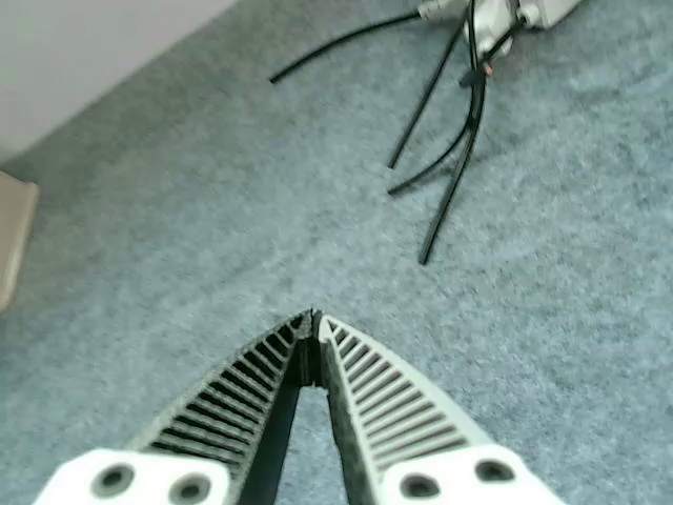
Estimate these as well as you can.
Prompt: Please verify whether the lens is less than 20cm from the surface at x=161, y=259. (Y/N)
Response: N.

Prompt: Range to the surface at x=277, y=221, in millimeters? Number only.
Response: 303

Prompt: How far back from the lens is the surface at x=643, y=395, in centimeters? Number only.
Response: 20.2

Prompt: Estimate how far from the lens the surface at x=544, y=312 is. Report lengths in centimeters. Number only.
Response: 22.7

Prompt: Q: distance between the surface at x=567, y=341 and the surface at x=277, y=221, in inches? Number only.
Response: 6.9

